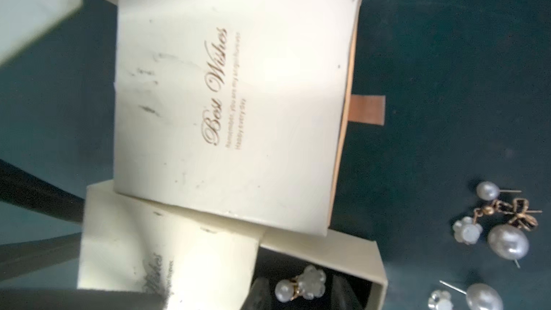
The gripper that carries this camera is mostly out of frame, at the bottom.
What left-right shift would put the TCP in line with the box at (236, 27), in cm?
Left 2.0 centimetres.
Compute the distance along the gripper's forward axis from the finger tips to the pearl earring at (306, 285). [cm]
0.8 centimetres.
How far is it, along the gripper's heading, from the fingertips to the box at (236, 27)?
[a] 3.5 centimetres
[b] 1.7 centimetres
[a]
